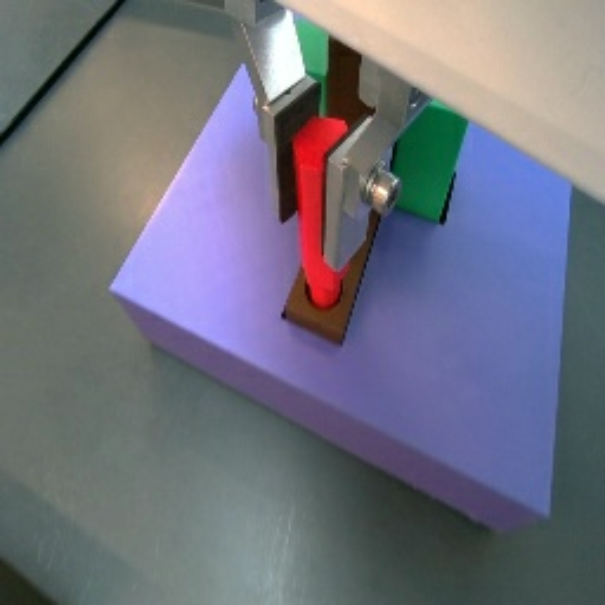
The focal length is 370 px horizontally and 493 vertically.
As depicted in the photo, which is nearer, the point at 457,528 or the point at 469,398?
the point at 469,398

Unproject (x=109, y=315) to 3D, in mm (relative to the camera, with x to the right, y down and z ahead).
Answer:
(-133, 7, 263)

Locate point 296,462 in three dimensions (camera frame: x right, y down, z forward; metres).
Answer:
(0.000, 0.070, 0.216)

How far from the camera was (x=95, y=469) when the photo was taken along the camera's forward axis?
222mm

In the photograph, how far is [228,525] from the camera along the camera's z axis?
8.08 inches

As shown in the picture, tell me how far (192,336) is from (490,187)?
183 mm

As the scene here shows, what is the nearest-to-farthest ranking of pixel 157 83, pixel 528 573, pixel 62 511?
pixel 528 573
pixel 62 511
pixel 157 83

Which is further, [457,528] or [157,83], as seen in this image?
[157,83]

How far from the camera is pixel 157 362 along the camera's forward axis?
247mm

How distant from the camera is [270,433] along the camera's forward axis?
0.733 ft

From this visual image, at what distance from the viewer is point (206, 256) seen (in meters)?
0.211

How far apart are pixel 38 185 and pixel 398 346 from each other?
1.055 ft

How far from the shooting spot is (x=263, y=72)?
0.124 meters

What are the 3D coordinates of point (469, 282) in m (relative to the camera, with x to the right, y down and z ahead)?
(0.091, -0.008, 0.193)

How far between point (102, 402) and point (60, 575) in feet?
0.242

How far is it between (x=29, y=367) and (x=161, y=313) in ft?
0.415

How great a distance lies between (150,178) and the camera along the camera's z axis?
0.313 m

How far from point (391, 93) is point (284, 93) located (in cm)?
4.0

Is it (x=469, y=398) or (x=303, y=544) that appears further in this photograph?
(x=303, y=544)

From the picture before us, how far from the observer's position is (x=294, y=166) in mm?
144

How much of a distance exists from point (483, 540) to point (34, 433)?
272mm

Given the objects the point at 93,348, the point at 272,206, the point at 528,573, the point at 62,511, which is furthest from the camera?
the point at 93,348

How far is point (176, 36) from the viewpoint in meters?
0.393
